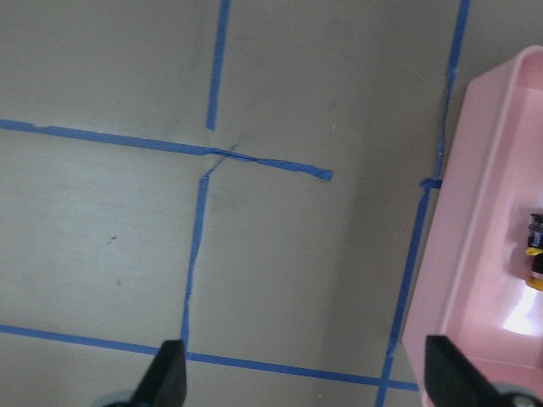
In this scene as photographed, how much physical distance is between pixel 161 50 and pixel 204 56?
0.044 metres

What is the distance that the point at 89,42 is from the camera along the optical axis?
403 millimetres

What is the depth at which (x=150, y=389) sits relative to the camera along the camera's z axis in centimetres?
11.3

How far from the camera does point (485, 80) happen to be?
359mm

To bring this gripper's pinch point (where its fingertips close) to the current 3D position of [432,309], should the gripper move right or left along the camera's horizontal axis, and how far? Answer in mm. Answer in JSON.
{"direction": "right", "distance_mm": 140}

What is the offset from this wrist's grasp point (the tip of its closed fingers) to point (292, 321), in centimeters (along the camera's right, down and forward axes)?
(1.0, 7.6, 29.0)

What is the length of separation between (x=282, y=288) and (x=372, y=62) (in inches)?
10.21

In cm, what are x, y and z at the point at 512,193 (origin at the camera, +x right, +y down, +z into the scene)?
(25.3, -1.2, 41.4)

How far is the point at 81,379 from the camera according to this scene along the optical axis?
0.471 meters

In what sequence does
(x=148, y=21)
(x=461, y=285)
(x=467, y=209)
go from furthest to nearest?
(x=461, y=285) → (x=148, y=21) → (x=467, y=209)

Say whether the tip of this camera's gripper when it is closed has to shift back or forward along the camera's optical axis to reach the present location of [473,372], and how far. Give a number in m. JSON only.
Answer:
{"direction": "back", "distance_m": 0.044}

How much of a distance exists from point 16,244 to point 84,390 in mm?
192

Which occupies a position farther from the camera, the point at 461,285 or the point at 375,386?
the point at 375,386

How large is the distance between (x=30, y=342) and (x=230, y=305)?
0.804ft

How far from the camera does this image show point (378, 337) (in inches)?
17.73

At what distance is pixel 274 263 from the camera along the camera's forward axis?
1.439 ft

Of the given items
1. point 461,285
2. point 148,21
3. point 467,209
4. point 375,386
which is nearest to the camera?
point 467,209

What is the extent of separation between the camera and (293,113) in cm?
40.9

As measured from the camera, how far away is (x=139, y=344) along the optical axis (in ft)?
1.513

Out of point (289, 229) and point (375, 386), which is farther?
point (375, 386)

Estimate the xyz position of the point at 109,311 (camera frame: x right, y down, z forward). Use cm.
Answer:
(-18.8, 12.4, 45.5)

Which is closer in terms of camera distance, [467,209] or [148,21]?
[467,209]

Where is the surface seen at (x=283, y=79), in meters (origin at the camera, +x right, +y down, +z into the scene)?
(0.011, -0.129, 0.404)

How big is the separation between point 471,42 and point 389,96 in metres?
0.095

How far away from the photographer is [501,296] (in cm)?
43.3

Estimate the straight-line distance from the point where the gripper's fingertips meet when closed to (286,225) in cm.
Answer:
27.2

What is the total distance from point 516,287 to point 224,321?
1.070 feet
